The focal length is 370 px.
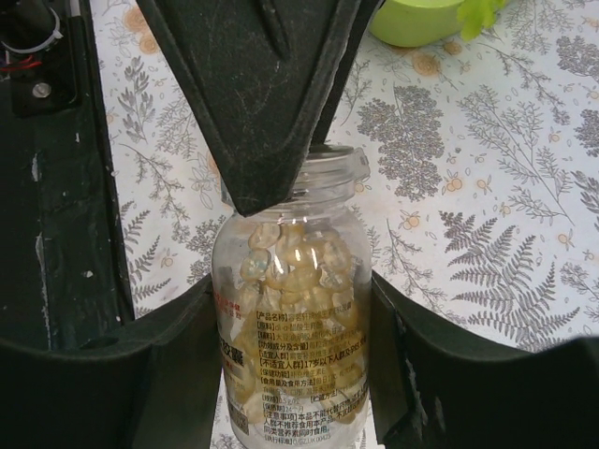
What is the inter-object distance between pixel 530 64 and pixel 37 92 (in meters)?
0.536

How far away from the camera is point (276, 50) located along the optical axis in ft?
0.255

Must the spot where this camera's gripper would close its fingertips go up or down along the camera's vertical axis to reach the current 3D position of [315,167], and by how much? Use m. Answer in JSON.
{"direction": "up", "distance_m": 0.034}

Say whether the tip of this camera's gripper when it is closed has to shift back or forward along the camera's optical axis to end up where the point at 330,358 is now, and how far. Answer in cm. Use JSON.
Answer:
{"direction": "back", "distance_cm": 4.7}

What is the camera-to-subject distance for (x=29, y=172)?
371 mm

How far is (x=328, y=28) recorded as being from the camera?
0.076m

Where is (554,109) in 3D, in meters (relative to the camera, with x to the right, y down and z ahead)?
(0.266, -0.124, 0.380)

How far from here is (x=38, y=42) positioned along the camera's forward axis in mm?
396

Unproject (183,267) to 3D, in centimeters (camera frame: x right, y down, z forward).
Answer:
(-10.7, 3.6, 33.8)

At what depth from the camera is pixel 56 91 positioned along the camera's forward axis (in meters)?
0.393

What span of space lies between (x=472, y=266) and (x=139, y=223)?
314 mm

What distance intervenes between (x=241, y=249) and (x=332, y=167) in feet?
0.108

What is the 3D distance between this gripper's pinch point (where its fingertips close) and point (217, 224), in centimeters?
21.6

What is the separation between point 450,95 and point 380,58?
0.086 metres

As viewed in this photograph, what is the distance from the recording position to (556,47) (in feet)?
1.323

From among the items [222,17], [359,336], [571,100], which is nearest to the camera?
[222,17]

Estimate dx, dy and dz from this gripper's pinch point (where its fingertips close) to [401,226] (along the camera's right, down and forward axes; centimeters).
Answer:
(9.7, -2.1, 19.7)

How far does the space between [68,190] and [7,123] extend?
0.110 meters

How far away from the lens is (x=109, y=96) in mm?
394

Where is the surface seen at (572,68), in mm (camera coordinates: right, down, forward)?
(296, -174, 395)

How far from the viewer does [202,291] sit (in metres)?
0.113

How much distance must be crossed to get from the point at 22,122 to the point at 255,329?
1.407 feet

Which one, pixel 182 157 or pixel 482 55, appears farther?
pixel 482 55

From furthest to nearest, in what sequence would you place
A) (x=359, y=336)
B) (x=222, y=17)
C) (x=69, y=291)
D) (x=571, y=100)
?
(x=571, y=100), (x=69, y=291), (x=359, y=336), (x=222, y=17)

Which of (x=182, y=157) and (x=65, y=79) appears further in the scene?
(x=65, y=79)

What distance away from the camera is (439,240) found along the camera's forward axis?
0.341 metres

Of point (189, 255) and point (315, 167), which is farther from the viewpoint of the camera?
point (189, 255)
